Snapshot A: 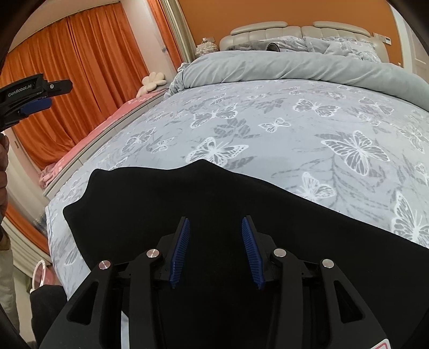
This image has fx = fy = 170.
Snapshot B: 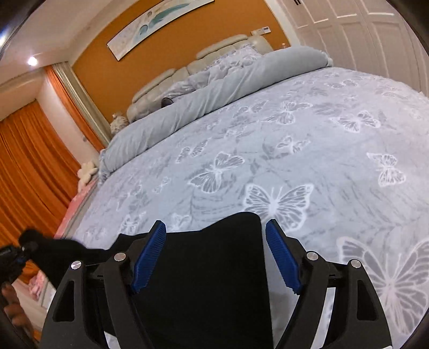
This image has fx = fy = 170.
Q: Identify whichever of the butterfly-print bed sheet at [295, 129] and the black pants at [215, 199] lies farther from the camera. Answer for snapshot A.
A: butterfly-print bed sheet
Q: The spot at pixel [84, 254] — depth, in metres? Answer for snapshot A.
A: 0.179
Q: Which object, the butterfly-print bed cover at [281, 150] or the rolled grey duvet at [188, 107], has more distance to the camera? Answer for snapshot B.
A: rolled grey duvet
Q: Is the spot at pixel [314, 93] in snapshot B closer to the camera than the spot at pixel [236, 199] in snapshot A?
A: no
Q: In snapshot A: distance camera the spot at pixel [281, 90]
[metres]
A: 0.528
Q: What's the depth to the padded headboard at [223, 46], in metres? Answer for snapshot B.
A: 1.372
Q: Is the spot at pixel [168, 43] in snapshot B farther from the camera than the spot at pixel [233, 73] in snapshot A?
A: yes
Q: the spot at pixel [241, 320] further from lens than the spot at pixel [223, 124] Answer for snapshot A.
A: no
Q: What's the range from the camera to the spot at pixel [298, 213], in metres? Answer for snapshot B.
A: 0.197
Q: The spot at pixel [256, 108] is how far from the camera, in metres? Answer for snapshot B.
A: 0.557
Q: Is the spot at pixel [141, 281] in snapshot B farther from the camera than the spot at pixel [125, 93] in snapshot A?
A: no
